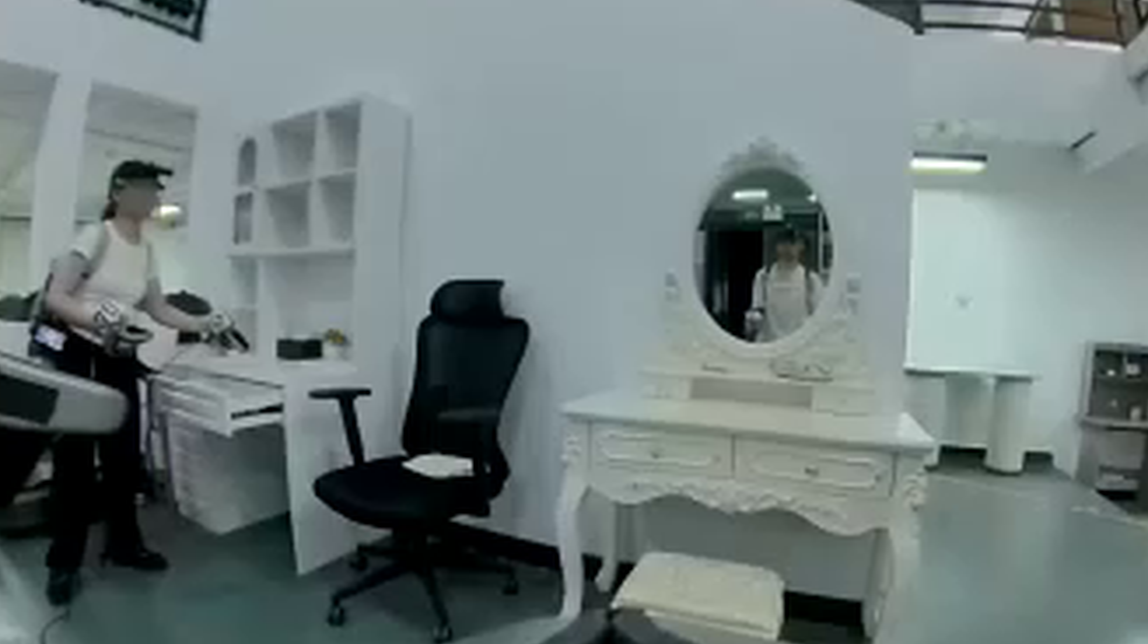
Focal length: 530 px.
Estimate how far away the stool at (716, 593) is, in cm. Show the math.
Real span: about 35.6 cm
Endpoints: (628, 576), (783, 607)
Apparent span = sqrt((783 - 628)^2 + (607 - 576)^2) = 158 px
Depth = focal length * real span / apparent span = 530 * 35.6 / 158 = 119.4 cm
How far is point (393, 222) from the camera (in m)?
2.093
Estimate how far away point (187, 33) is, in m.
2.700
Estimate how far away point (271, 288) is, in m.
2.238
